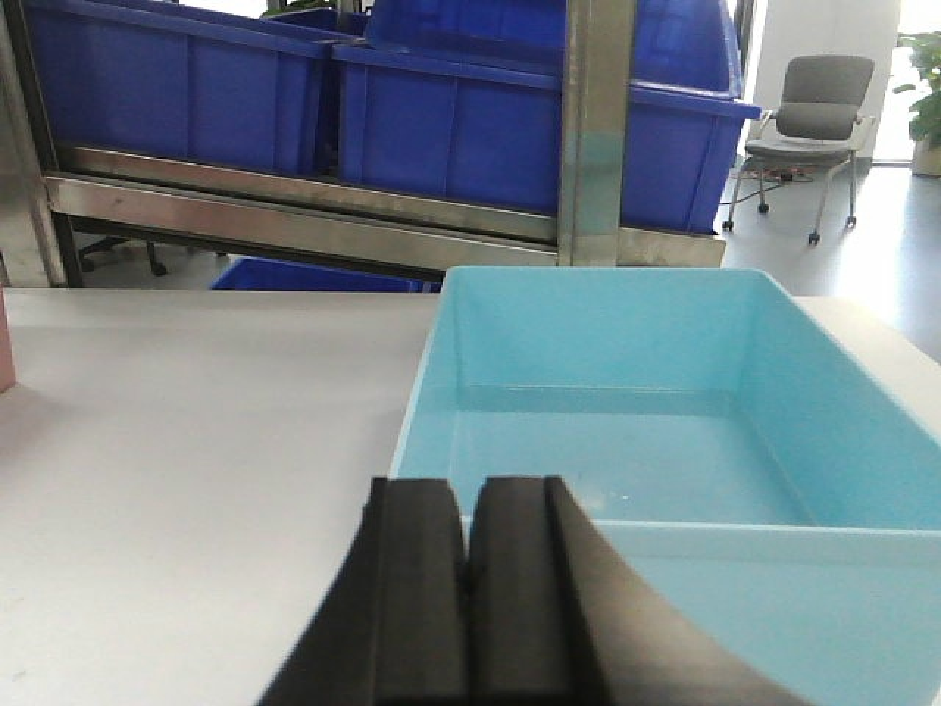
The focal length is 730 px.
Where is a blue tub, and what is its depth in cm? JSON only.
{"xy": [750, 469], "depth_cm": 47.0}
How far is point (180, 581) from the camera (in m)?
0.384
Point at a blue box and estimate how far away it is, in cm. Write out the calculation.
Position in the image: (162, 80)
Edges: (37, 62), (319, 101)
Span in the image = sqrt((319 - 37)^2 + (101 - 62)^2) = 285 px
Physical span: about 29.3 cm
Distance from the camera = focal length * physical span / span in the image = 730 * 29.3 / 285 = 75.0 cm
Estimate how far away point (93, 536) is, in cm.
41.6
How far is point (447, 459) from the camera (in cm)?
47.2
